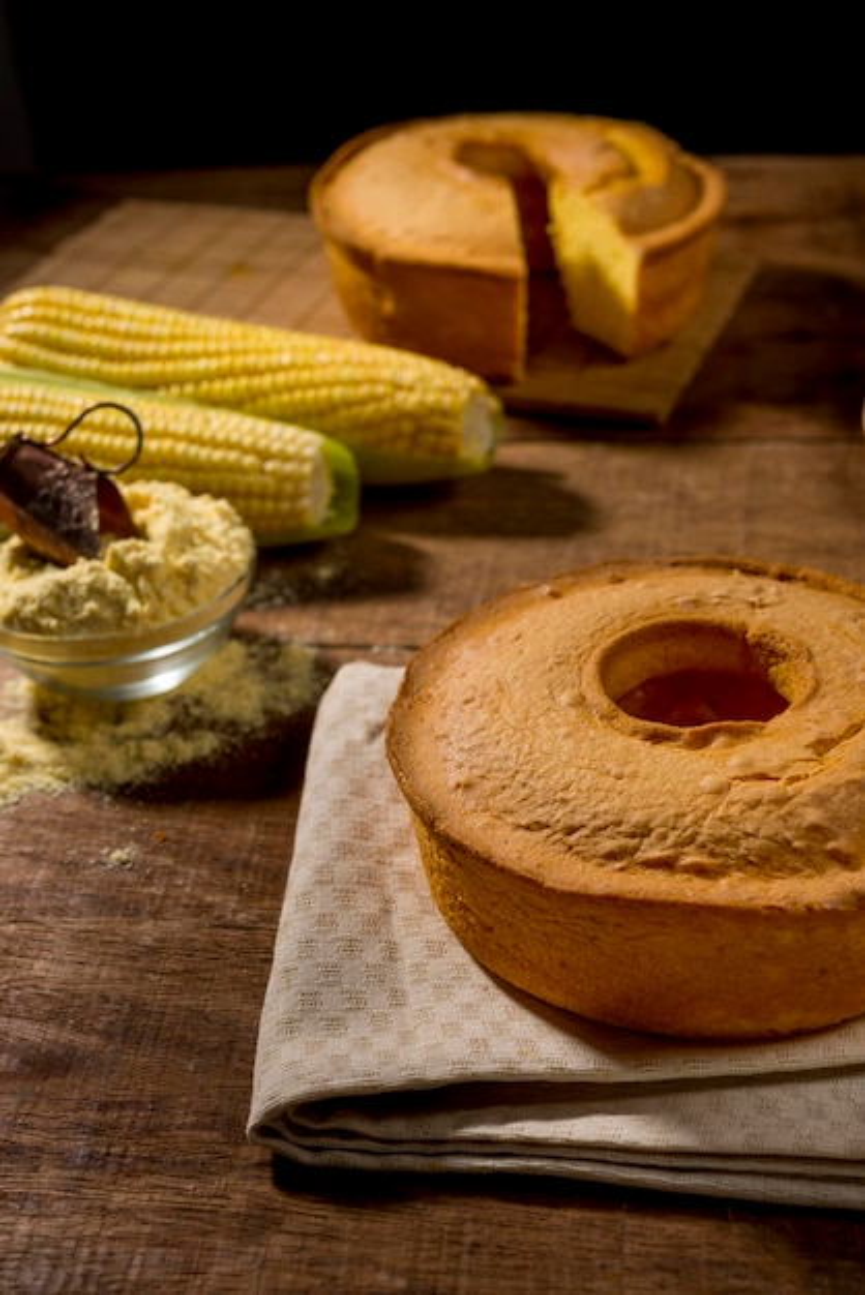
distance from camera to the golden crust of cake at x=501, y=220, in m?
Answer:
Roughly 1.216 m from the viewpoint.
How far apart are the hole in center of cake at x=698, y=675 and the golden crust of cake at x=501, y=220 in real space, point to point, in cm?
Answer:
roughly 39.4 cm
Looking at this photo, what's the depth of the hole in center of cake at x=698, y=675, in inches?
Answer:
I'd estimate 35.5 in.
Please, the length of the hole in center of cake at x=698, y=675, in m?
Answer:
Best guess, 0.072 m.
